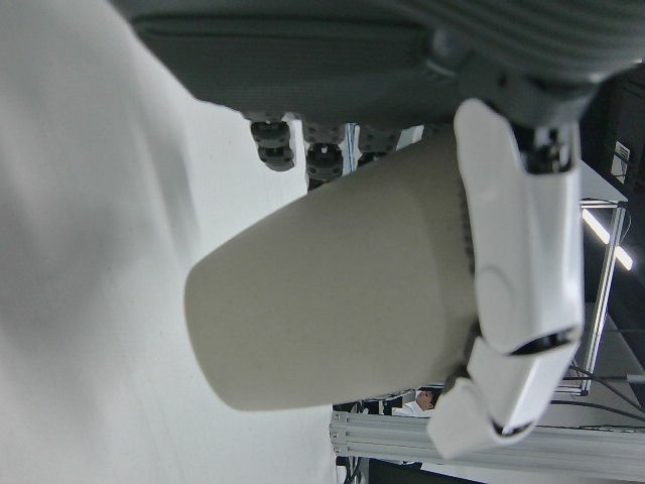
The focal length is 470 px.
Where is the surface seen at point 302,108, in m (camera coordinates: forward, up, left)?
(0.093, 0.026, 0.004)

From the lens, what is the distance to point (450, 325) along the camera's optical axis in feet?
0.341

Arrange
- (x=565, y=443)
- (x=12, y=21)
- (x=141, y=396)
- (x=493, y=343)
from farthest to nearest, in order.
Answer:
(x=565, y=443), (x=141, y=396), (x=12, y=21), (x=493, y=343)

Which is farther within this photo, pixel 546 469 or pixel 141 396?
pixel 546 469

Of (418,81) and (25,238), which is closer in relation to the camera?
(418,81)

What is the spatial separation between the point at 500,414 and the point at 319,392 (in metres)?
0.047

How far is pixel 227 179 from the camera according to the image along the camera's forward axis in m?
0.335

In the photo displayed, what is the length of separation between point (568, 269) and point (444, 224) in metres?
0.030

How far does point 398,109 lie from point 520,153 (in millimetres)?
28

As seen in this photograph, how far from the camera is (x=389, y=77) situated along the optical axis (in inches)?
3.11

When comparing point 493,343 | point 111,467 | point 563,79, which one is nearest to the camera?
point 563,79

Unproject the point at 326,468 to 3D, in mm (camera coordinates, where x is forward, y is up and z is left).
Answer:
(683, -335, -3)

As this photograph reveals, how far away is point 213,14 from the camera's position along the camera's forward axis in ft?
0.238

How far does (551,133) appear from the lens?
0.241 feet

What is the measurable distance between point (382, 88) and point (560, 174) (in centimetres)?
3.3

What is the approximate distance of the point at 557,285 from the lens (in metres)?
0.080

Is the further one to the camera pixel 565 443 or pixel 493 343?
pixel 565 443

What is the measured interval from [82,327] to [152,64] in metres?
0.138

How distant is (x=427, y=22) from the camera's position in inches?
2.59

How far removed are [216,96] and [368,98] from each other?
1.15 inches

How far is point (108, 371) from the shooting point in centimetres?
20.8

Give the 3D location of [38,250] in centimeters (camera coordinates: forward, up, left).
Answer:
(17.0, -0.4, 10.4)

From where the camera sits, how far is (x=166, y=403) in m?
0.256
